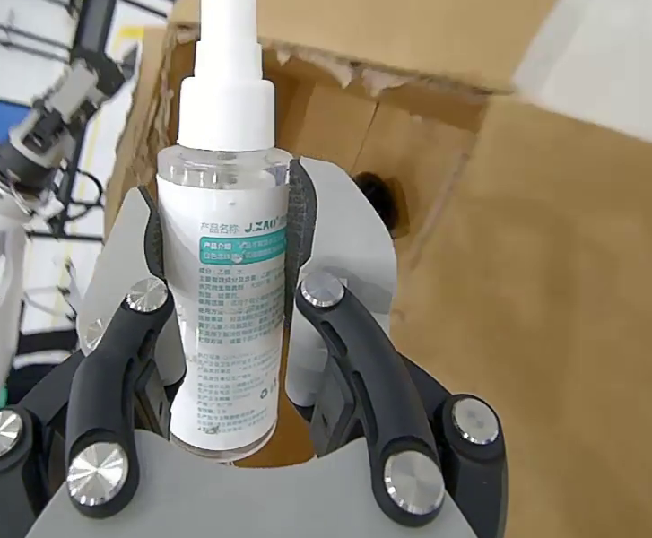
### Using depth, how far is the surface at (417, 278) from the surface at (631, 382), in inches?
Approximately 2.9in.

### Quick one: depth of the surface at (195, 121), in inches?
Approximately 4.2in.

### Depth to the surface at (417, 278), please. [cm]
Approximately 17.5cm.

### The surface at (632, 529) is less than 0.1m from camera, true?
No.

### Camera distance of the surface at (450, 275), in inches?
Approximately 6.7in.

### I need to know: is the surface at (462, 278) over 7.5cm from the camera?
Yes.

